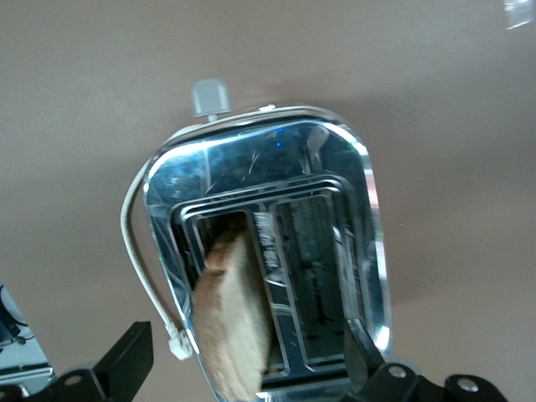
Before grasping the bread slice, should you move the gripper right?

no

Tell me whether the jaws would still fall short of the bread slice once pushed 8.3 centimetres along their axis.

no

